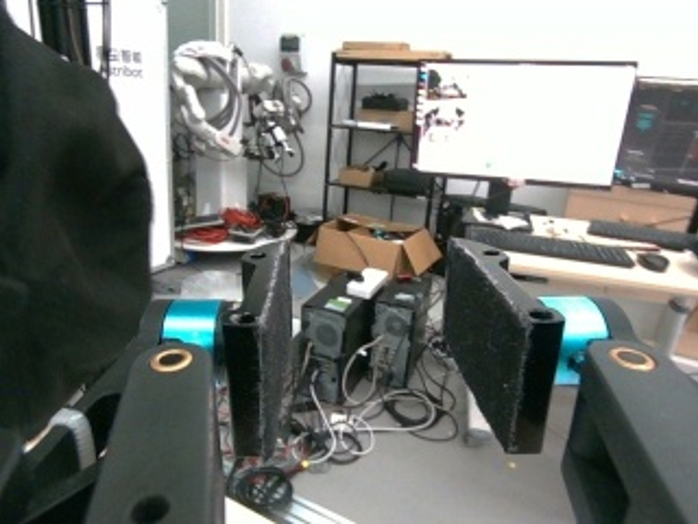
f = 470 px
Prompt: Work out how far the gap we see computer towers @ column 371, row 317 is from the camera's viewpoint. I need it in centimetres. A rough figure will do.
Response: ~169 cm

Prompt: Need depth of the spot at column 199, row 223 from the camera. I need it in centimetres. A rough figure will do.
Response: ~284 cm

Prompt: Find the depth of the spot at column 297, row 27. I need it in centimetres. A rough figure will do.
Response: ~313 cm

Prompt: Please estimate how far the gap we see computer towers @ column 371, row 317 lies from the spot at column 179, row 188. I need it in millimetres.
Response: ~1857 mm

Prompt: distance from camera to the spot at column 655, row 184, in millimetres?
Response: ~1505 mm

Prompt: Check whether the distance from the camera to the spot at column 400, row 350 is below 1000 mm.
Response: No

